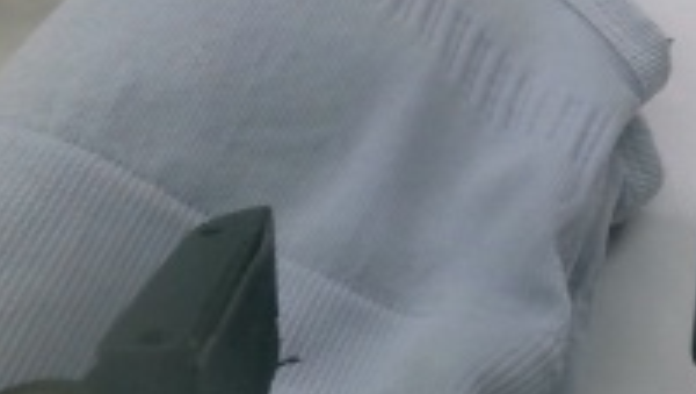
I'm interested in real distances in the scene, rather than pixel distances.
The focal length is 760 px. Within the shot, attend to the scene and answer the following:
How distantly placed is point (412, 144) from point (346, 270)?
0.03 metres

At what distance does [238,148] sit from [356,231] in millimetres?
29

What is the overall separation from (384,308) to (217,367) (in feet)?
0.23

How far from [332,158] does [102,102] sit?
45mm

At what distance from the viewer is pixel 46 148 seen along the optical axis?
14.0 cm

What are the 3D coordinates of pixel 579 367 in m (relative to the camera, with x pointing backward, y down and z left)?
(-0.160, 0.037, -0.051)

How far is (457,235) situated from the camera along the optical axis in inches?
5.94

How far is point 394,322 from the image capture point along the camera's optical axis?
133 millimetres

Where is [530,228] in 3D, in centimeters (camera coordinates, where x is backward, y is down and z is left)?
(-14.2, 0.6, -3.5)

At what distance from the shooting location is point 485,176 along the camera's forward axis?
158 mm

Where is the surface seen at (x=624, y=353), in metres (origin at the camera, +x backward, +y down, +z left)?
(-0.161, 0.035, -0.061)

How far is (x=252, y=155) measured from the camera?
15.3 cm

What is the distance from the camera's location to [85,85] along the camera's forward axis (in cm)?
14.7

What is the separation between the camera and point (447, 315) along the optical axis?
0.13 m

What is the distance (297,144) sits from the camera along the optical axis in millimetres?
157

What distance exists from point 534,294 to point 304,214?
0.05m

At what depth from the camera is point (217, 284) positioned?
0.08m
